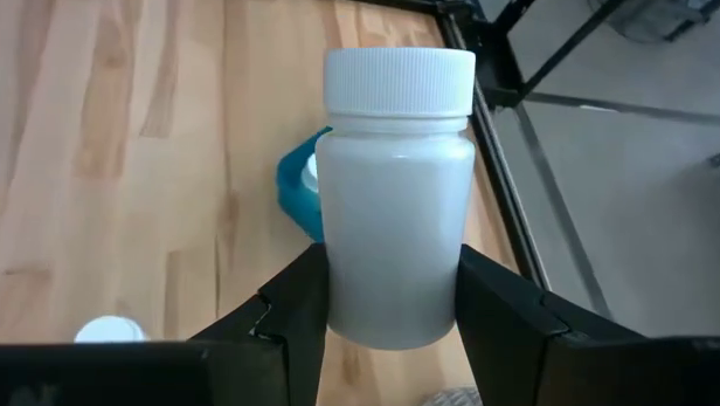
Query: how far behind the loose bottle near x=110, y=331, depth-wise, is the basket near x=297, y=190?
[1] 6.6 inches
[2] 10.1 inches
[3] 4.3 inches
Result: 3
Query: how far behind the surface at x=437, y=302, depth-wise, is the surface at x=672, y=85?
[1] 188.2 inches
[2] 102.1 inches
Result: 2
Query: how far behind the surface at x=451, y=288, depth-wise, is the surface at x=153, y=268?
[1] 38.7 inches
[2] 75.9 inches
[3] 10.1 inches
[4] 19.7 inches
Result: 3
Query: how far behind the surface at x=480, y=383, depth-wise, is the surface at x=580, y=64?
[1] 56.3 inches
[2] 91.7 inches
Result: 2
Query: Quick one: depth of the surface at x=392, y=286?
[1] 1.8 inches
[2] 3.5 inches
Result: 2
